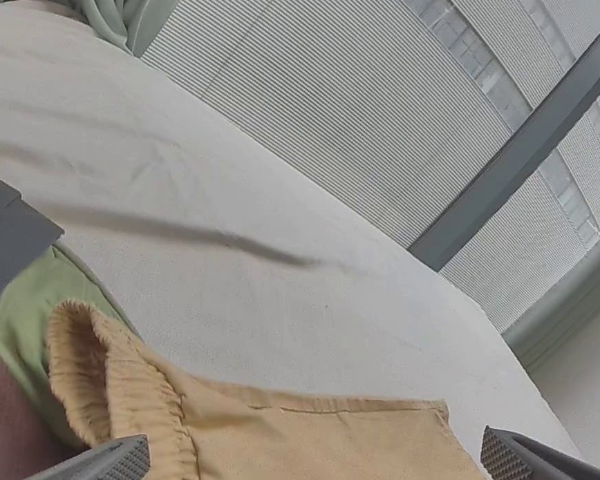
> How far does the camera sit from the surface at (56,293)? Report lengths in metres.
0.172 meters
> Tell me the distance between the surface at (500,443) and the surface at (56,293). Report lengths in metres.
0.211 meters
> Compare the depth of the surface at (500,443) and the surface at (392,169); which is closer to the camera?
The surface at (500,443)
